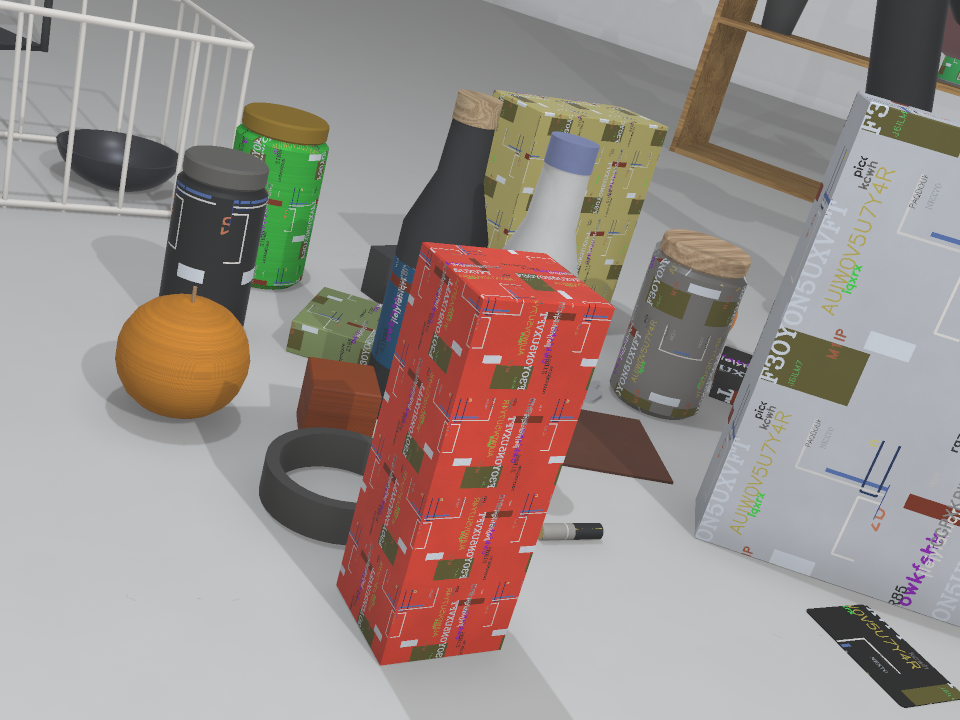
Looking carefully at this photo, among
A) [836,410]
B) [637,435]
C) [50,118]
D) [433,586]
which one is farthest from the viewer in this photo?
[50,118]

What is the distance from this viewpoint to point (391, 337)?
725 millimetres

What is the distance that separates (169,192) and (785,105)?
2930 mm

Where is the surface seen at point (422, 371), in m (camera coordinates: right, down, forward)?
(-0.026, 0.005, 0.484)

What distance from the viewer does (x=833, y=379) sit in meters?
0.655

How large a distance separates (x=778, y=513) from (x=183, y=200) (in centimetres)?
45.8

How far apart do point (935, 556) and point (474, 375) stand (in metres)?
0.390

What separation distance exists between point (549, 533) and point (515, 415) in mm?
196

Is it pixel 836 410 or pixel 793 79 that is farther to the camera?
pixel 793 79

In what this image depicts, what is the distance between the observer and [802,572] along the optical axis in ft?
2.308

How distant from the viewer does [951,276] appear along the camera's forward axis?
0.620m

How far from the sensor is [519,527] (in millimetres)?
512

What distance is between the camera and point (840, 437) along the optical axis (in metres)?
0.667

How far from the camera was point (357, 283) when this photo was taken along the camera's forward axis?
0.982 meters

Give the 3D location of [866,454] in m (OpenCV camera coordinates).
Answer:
(0.243, 0.060, 0.667)

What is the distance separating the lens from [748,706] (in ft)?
1.841
